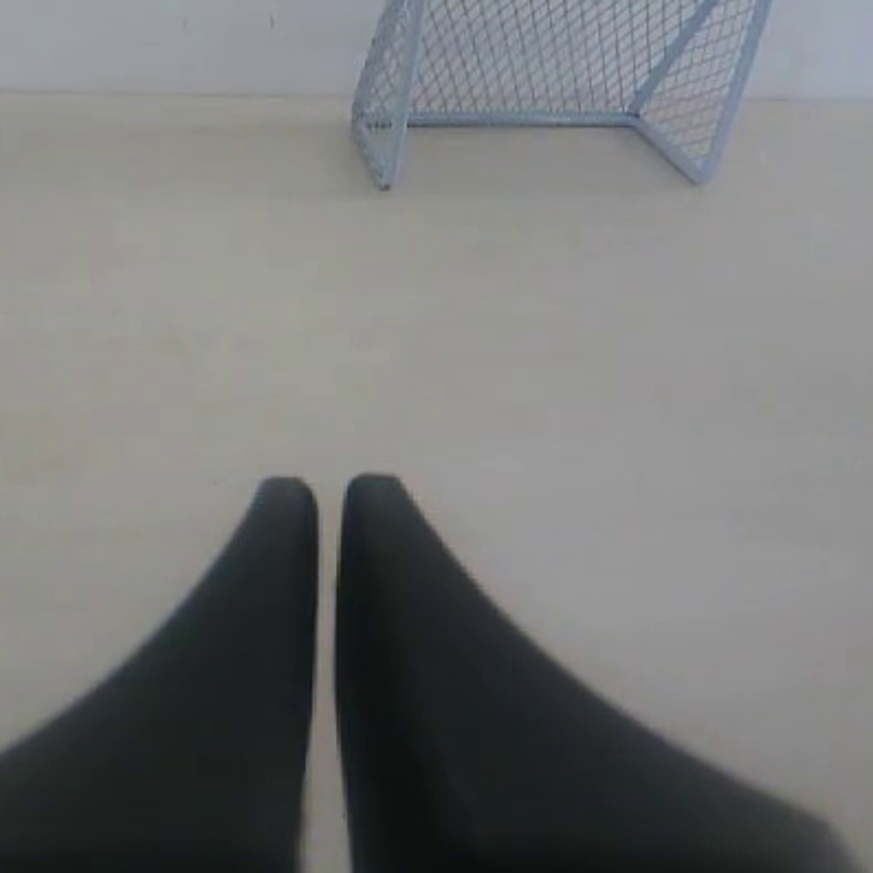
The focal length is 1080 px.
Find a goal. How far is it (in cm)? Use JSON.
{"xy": [570, 58], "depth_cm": 67.6}
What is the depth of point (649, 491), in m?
0.405
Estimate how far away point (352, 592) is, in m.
0.098
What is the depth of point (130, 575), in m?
0.350
